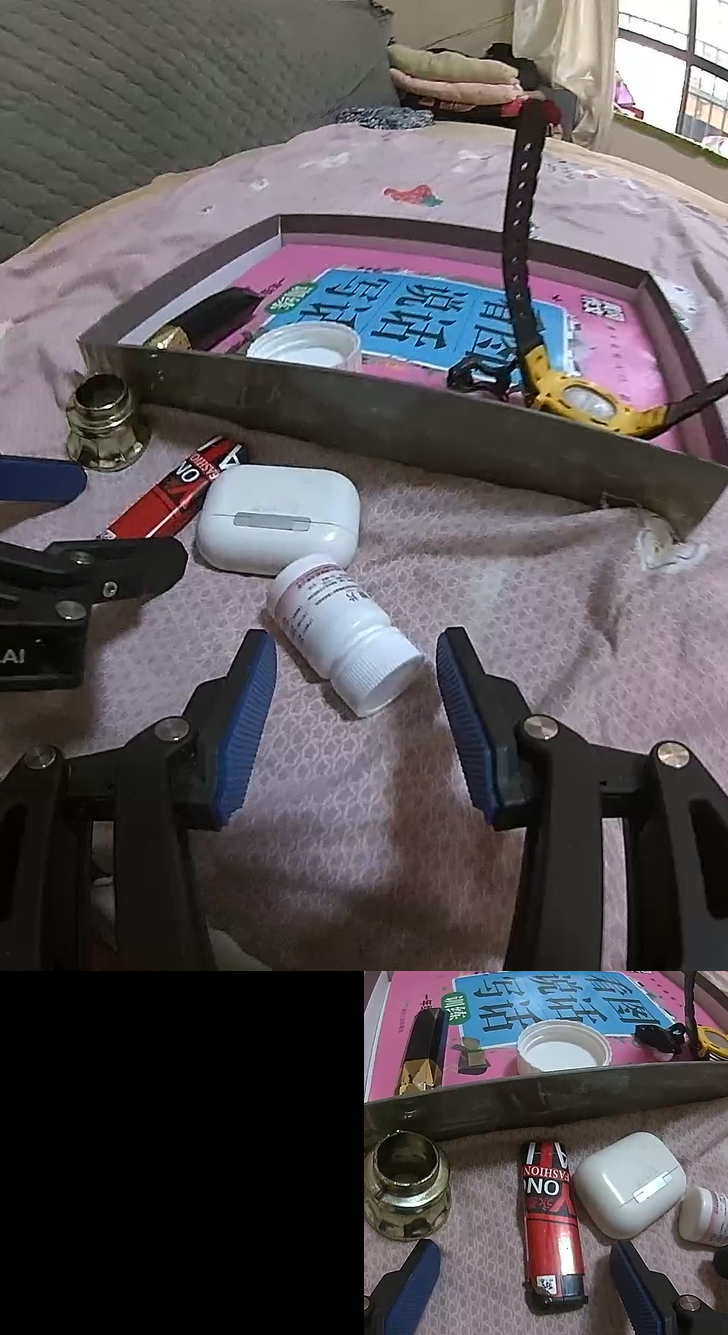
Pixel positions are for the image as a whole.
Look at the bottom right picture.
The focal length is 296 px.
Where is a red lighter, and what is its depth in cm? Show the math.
Pixel: (552, 1225)
Endpoints: (523, 1229), (578, 1223)
Apparent span = sqrt((578 - 523)^2 + (1229 - 1223)^2) = 55 px
True span: about 2.4 cm
Depth = focal length * true span / apparent span = 296 * 2.4 / 55 = 12.9 cm
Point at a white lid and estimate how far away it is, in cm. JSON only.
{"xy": [563, 1051], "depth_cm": 15.2}
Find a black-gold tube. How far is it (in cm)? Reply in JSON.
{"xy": [422, 1049], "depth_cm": 13.3}
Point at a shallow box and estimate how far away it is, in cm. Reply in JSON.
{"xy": [556, 1106], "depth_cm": 13.6}
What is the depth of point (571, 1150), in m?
0.150
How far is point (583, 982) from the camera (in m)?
0.220
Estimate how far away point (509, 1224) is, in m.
0.130
